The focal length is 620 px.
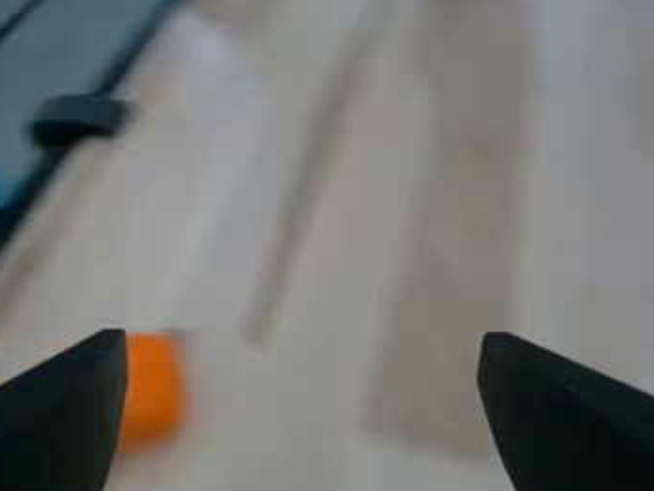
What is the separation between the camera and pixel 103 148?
1.070ft

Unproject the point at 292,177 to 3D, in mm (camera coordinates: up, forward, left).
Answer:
(33, 299, 17)

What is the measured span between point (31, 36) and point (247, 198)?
7.188 feet

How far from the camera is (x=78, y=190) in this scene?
30.6 centimetres

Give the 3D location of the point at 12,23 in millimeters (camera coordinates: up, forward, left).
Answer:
(829, 2163, 1173)

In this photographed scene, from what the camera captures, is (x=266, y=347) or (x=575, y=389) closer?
(x=575, y=389)

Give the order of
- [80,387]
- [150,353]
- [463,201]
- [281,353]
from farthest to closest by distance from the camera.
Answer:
[463,201]
[281,353]
[150,353]
[80,387]

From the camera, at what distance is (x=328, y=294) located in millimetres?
253

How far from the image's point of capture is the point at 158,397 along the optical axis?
209 mm

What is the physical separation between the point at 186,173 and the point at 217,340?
0.10 m

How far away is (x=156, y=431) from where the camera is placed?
0.21 meters

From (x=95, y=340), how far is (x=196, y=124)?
0.834 ft

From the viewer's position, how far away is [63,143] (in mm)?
334

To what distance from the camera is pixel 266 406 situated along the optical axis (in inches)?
8.75

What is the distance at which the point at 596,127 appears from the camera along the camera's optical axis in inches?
11.96

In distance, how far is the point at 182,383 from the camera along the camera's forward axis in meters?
0.23

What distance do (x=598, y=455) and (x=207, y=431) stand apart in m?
0.16

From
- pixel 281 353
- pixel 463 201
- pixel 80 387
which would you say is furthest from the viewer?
pixel 463 201

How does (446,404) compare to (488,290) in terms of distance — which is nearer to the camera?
(446,404)

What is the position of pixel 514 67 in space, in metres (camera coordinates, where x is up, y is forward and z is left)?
(0.094, 0.340, -0.097)

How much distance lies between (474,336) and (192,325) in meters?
0.11

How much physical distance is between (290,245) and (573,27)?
8.32 inches

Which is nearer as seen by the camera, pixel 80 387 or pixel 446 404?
pixel 80 387
